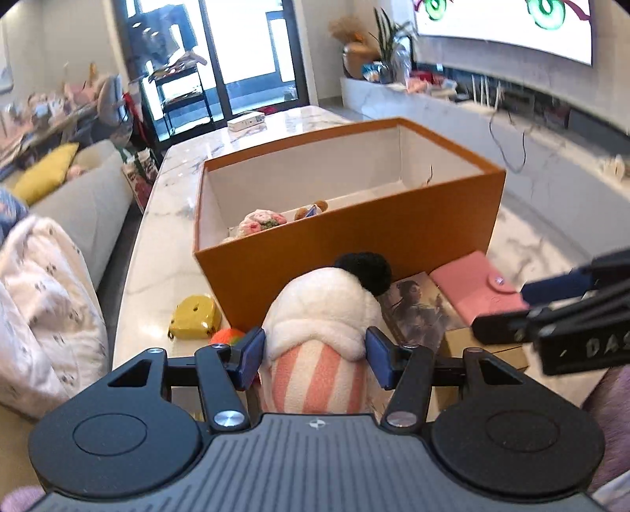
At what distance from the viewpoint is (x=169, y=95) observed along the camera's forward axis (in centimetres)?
218.5

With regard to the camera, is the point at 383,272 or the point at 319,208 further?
the point at 319,208

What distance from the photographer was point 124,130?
1530mm

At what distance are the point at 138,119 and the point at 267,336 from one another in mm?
2106

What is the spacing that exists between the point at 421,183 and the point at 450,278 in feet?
0.608

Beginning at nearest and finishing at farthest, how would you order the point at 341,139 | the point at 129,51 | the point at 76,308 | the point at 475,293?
the point at 475,293 < the point at 341,139 < the point at 76,308 < the point at 129,51

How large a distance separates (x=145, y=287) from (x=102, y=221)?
2.830ft

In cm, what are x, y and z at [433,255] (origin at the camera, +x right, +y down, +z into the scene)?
(11.5, -0.8, 27.4)

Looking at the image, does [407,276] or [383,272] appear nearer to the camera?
[383,272]

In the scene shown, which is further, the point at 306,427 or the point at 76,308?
the point at 76,308

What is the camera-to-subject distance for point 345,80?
7.523 ft

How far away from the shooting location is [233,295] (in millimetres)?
229

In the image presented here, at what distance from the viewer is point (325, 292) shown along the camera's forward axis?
0.515ft

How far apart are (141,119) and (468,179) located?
210.8 cm

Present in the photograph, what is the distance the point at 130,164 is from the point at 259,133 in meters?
0.932

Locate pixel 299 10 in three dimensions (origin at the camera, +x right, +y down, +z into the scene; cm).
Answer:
(-16.6, -235.9, 198.3)

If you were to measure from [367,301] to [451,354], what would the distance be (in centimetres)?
7.5

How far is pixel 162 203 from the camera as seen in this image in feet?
1.826

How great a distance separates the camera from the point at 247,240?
0.203 metres

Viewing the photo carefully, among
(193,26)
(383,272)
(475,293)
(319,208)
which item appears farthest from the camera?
(193,26)

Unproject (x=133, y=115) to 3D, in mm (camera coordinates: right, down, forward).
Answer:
(-1249, -1007, 1527)

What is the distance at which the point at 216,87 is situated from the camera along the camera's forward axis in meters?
2.341

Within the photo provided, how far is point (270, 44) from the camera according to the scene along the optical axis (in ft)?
7.597
